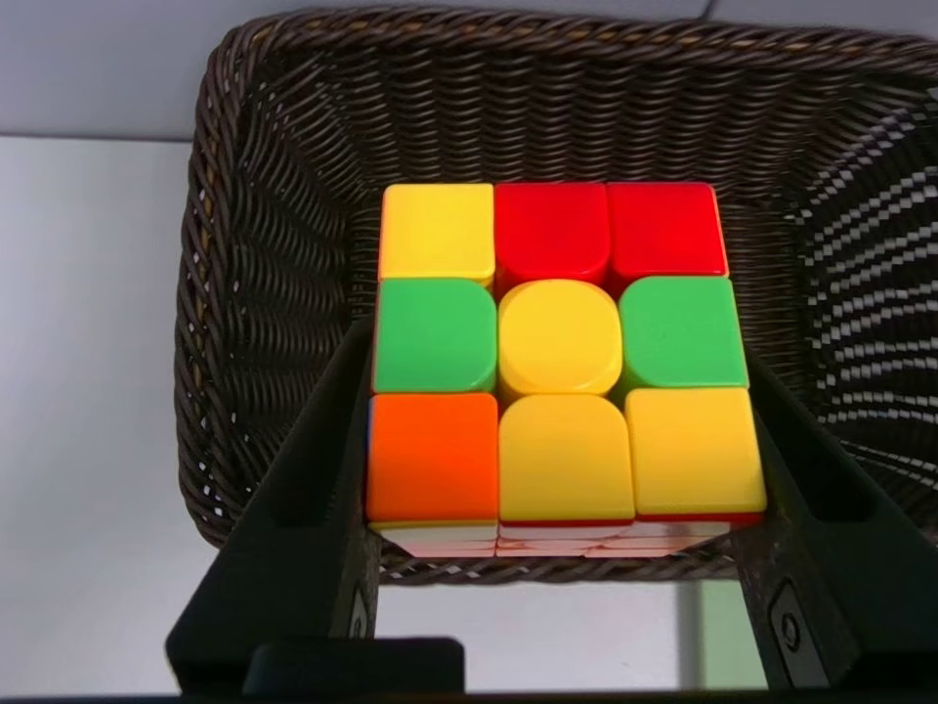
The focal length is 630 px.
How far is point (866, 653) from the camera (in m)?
0.07
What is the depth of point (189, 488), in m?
0.21
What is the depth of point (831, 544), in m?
0.08
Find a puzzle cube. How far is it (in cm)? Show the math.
Position in the image: (557, 314)
Endpoints: (499, 342), (621, 333)
Size in the image = sqrt((621 - 499)**2 + (342 - 333)**2) = 122 px
True size ~ 1.9 cm
Distance = focal length * true size / size in the image = 630 * 1.9 / 122 = 9.8 cm
